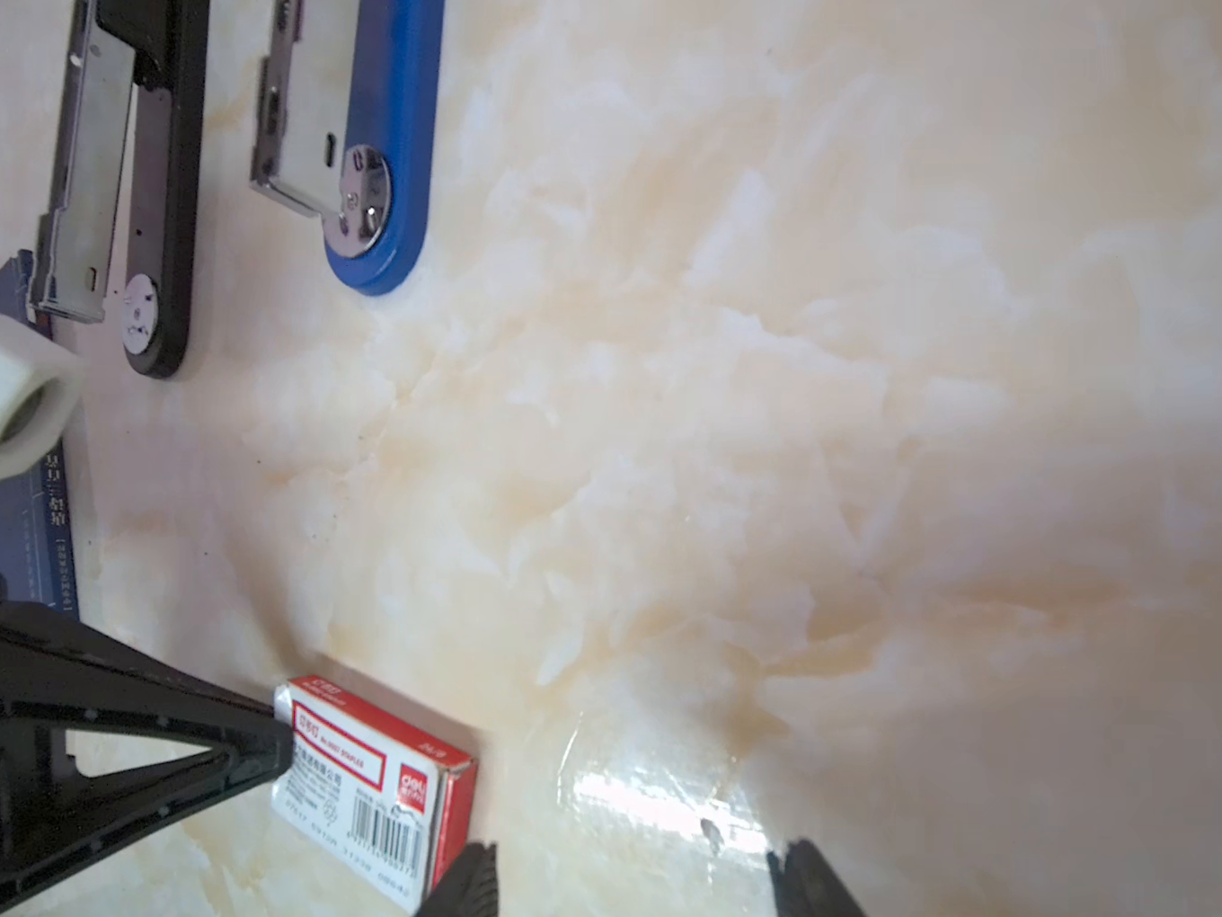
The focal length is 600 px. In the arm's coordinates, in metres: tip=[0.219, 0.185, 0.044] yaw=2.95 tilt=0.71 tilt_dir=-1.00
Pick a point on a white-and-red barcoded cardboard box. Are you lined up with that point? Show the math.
White-and-red barcoded cardboard box: pixel (376, 790)
Going straight down, the gripper lands at: (715, 794)
Error right in the image ≈ -0.092 m
Error up in the image ≈ -0.012 m
Image right, in the arm's axes = (cos(yaw), sin(yaw)) = (cos(2.95), sin(2.95)) = (-0.982, 0.190)
Image up, in the arm's axes = (-sin(yaw), cos(yaw)) = (-0.190, -0.982)
Move = error right · image right + error up · image up = -0.092 · (-0.982, 0.190) + (-0.012) · (-0.190, -0.982) = (0.093, -0.006) m
New position = tip + move = (0.219, 0.185) + (0.093, -0.006) = (0.312, 0.179) m
Length of the move = √(0.093² + (-0.006)²) = 0.093 m
Lined up (within 0.02 m)? 0.093 ≥ 0.02, so no
